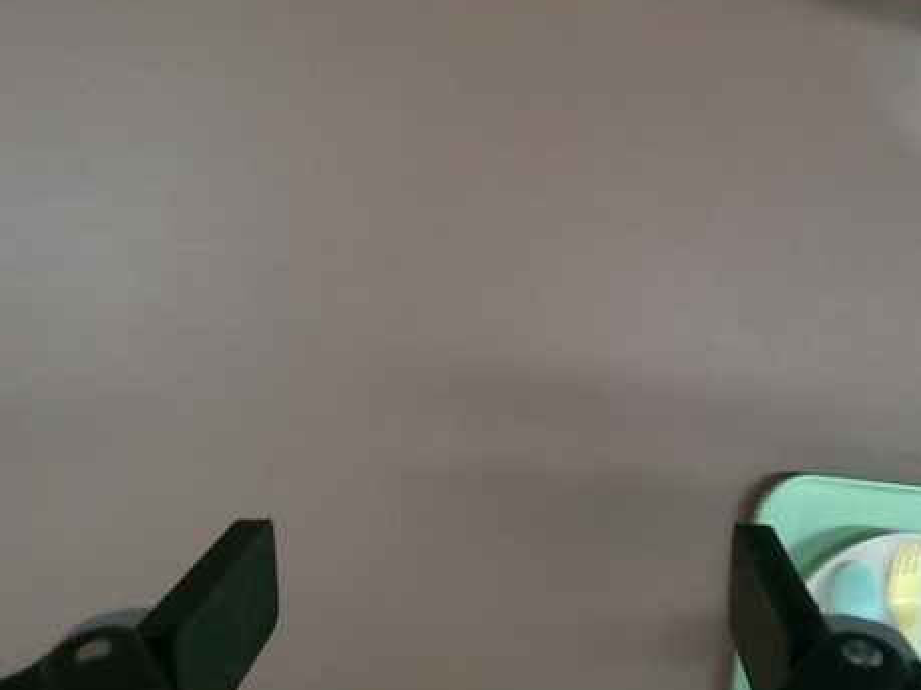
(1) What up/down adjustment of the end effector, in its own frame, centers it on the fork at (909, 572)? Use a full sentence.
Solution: Looking through the wrist camera, the vertical separation between the gripper's forward line and the fork at (909, 572) is 16.2 cm down.
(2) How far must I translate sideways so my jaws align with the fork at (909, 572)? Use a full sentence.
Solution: The left/right gap between the gripper fingers and the fork at (909, 572) measures 24.7 cm to the right.
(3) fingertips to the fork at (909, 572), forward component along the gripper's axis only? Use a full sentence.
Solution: For the fingertips to be even with the fork at (909, 572), the arm must advance 33.4 cm.
